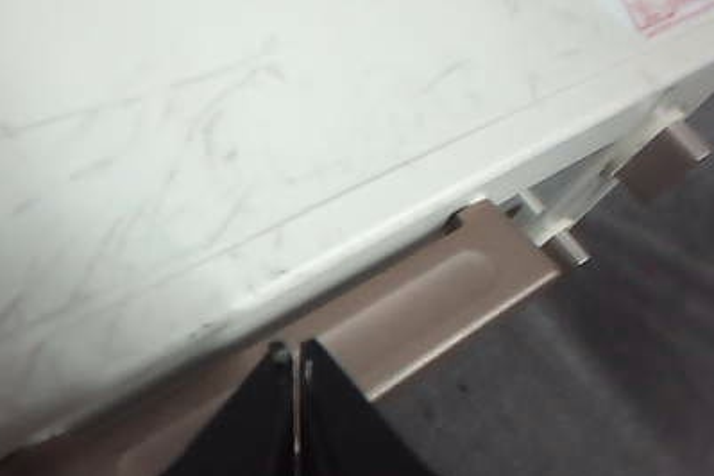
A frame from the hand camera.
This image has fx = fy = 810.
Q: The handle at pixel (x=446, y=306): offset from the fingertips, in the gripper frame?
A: right: 0.033 metres, down: 0.023 metres, forward: 0.057 metres
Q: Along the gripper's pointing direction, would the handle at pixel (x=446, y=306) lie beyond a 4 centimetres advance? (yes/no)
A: yes
